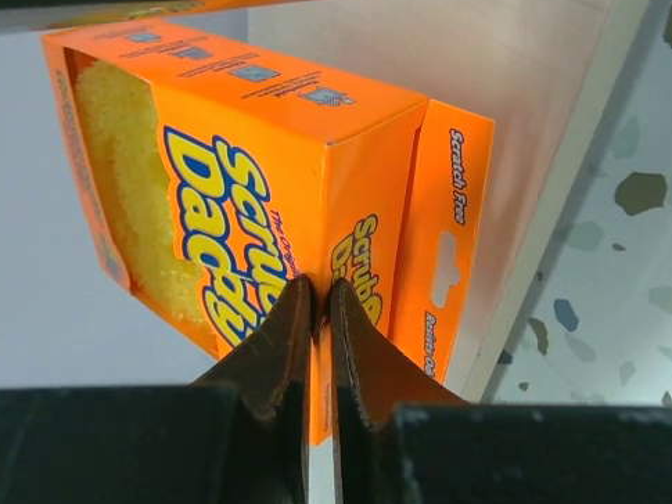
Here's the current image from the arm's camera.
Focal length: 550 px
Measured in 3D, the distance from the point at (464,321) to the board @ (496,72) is 9 cm.
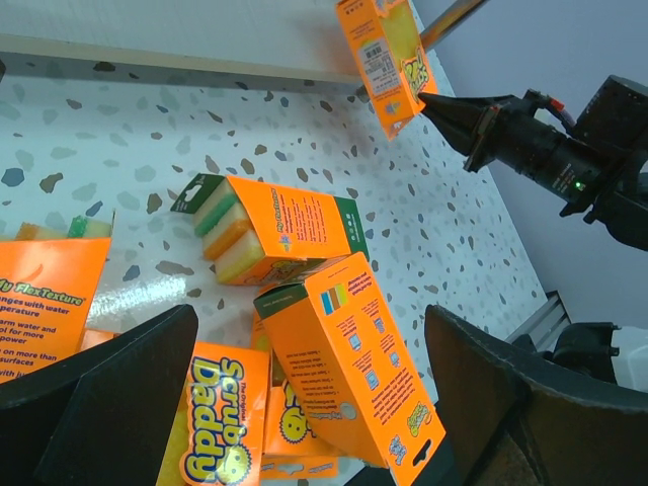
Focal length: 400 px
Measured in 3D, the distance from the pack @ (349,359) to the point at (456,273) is 37 cm.
